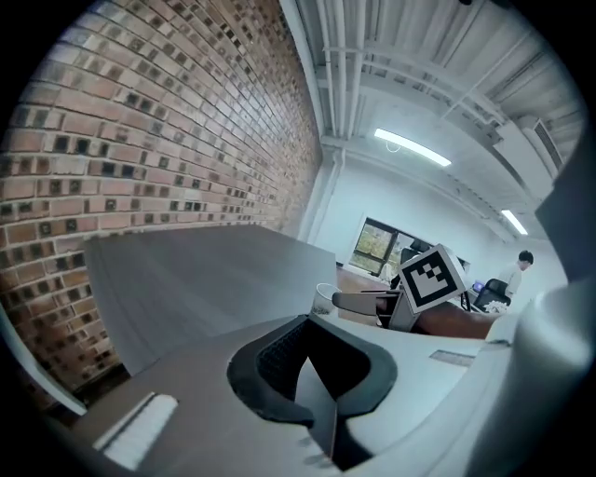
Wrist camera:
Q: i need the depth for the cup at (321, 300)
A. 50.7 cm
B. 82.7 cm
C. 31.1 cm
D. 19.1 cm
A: C
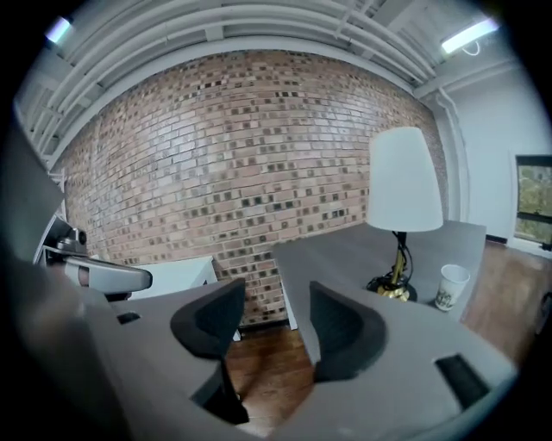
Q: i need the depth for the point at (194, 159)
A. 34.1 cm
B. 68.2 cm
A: B
